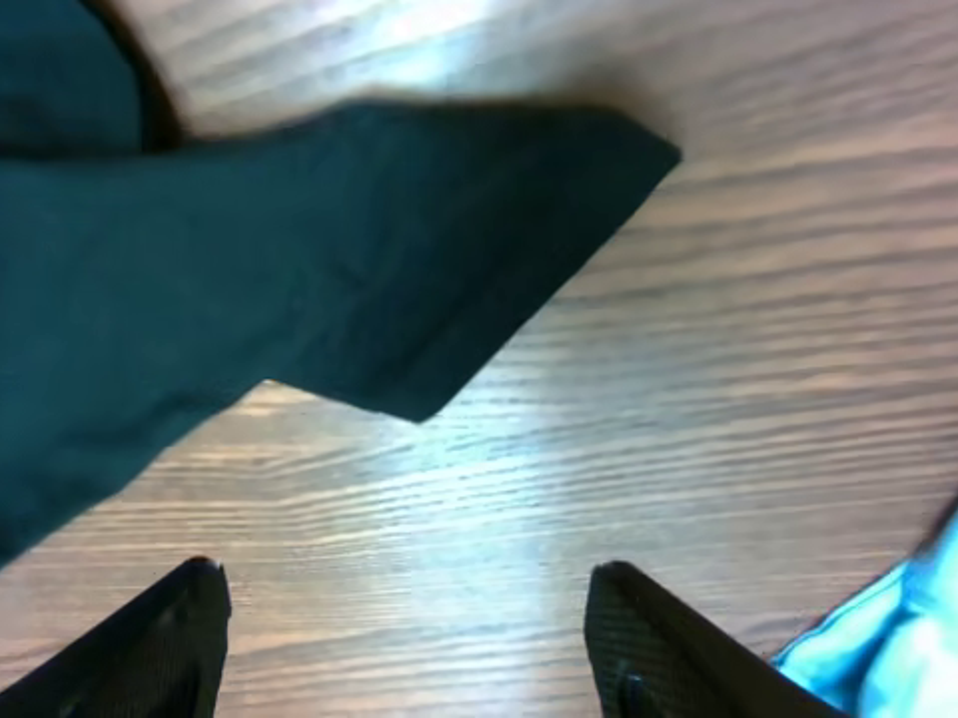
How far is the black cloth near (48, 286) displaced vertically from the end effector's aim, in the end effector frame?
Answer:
Up: 0.003 m
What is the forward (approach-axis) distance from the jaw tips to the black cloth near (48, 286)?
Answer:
Approx. 0.133 m
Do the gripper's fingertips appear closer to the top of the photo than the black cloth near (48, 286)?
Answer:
No
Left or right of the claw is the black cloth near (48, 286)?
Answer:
Left
